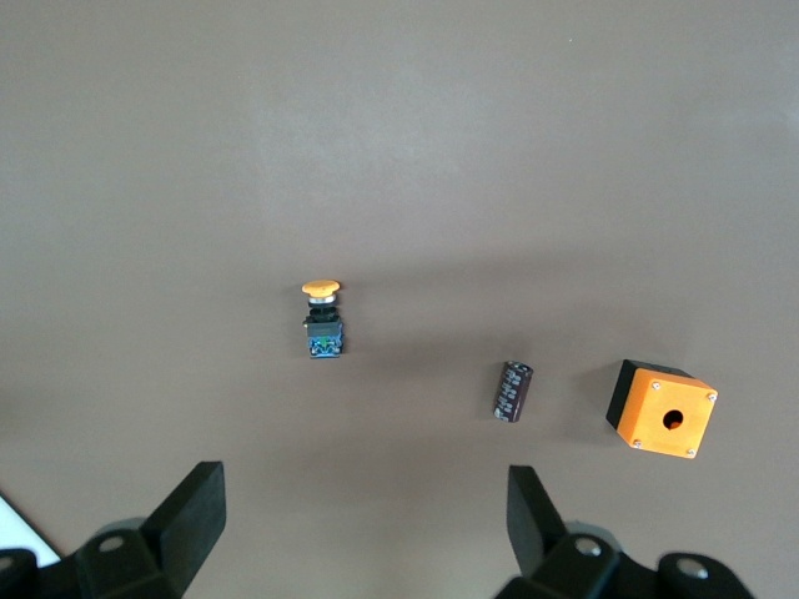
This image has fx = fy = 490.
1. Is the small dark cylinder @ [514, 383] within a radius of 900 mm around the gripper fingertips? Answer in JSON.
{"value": true}
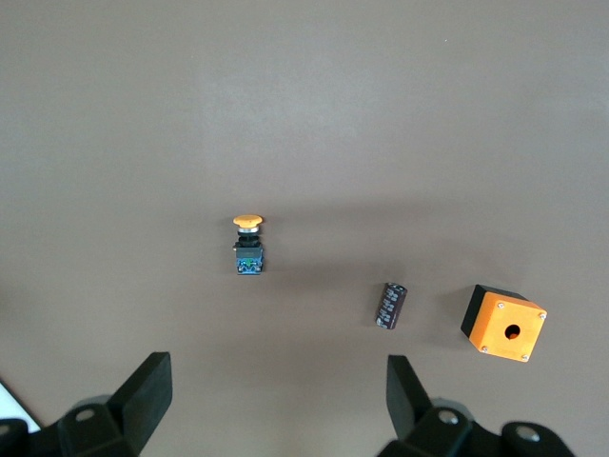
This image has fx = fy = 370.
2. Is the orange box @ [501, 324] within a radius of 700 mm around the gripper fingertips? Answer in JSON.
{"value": true}
